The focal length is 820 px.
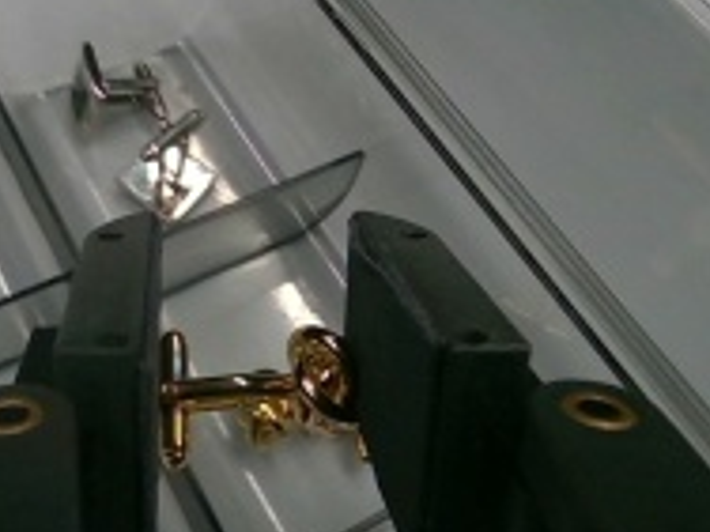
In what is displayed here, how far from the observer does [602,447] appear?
6.9cm

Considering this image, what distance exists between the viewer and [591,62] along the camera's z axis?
0.23m

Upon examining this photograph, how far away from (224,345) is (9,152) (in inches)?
2.32

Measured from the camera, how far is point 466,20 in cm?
22.4

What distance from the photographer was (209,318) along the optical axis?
0.16 meters

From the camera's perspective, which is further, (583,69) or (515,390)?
(583,69)

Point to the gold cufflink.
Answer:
(258, 394)

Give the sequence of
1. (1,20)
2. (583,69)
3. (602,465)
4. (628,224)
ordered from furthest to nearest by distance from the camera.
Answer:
(583,69)
(628,224)
(1,20)
(602,465)

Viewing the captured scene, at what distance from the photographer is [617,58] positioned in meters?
0.23

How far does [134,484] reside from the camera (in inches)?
2.85

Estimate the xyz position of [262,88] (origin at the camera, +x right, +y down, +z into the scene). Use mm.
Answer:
(-22, -42, 192)

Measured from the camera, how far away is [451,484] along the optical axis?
7.7 centimetres

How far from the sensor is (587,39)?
22.9 centimetres

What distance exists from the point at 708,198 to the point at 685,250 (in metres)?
0.02

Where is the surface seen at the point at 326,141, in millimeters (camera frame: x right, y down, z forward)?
(-7, -28, 186)

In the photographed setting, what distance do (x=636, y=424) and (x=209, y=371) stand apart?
0.10 m

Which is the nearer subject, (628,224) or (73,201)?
(73,201)

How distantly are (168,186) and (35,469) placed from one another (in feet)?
0.40
